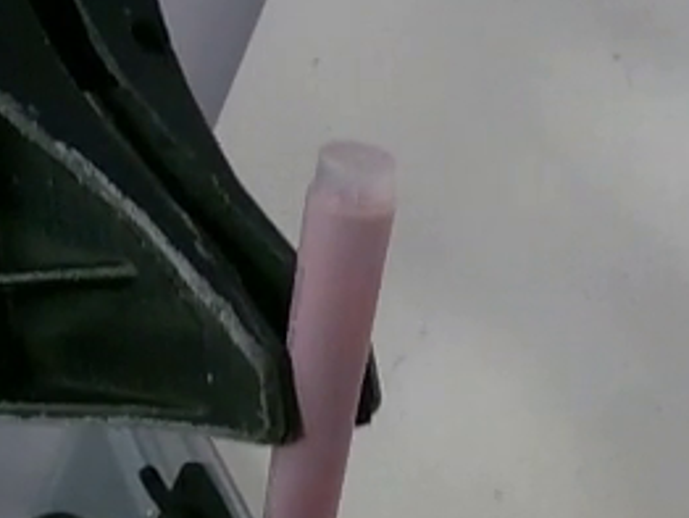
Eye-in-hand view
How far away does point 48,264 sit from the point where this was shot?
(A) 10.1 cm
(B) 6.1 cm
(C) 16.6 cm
C

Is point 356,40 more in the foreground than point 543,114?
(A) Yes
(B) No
B

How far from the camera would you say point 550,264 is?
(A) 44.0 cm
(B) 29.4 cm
A

